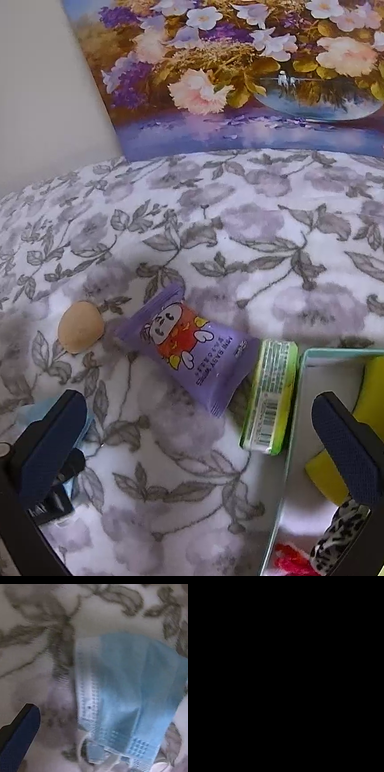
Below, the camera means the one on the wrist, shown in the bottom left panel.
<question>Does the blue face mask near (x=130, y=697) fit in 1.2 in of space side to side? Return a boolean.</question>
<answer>False</answer>
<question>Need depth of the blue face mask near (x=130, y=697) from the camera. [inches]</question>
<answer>4.3 in.</answer>
